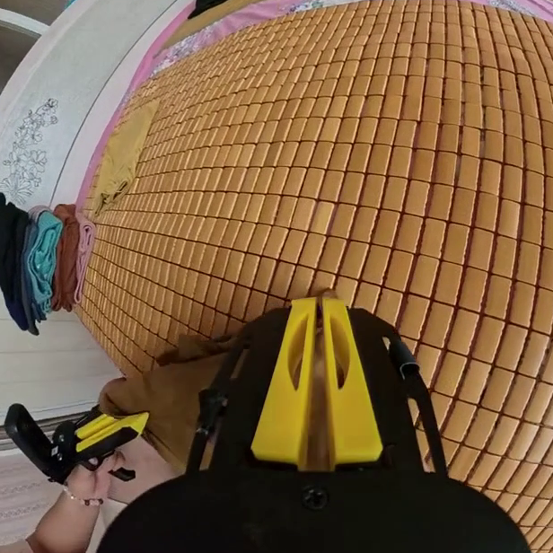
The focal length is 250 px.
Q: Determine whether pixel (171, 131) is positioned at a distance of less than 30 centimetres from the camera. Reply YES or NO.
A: NO
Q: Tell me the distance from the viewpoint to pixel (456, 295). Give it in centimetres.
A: 16.7
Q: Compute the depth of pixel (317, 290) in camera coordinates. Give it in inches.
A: 9.1
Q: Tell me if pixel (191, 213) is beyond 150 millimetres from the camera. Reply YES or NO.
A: YES
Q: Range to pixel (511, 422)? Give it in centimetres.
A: 12.0
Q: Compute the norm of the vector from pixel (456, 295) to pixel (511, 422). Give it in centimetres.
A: 12.0
